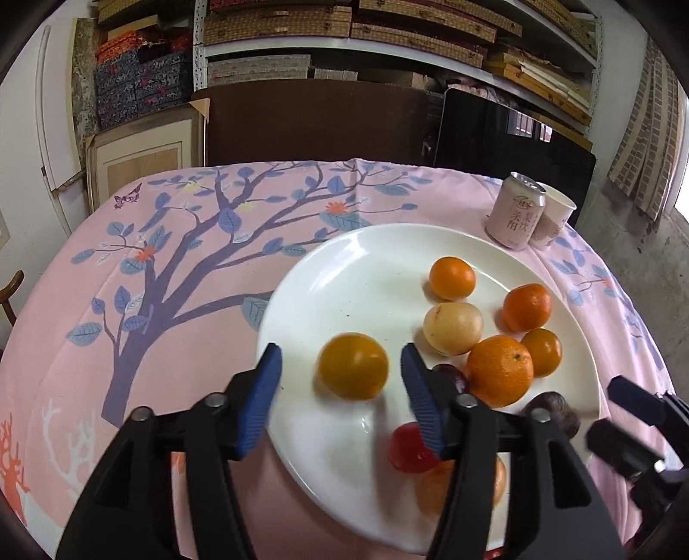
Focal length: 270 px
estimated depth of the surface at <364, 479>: 10.9 cm
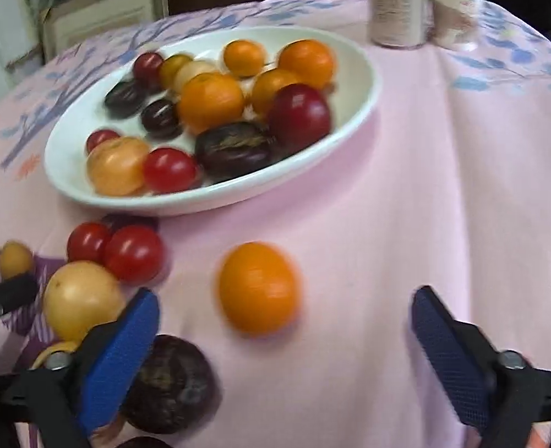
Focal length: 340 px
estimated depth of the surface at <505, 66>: 25.5 cm
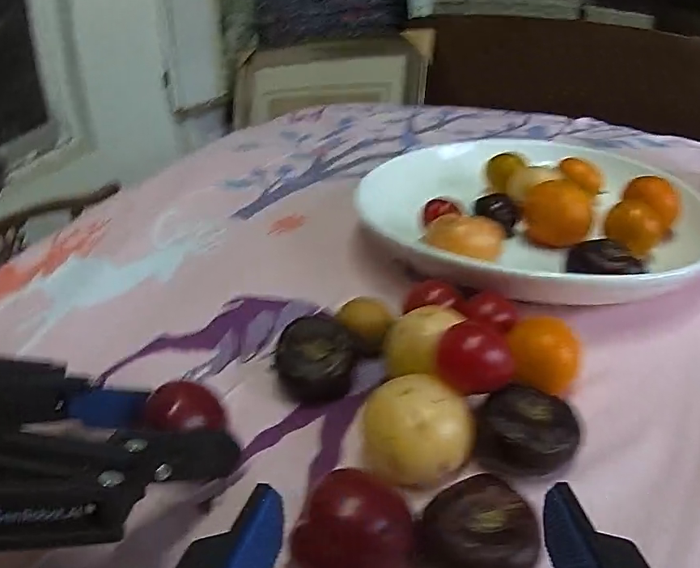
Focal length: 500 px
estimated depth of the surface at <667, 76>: 92.3 cm
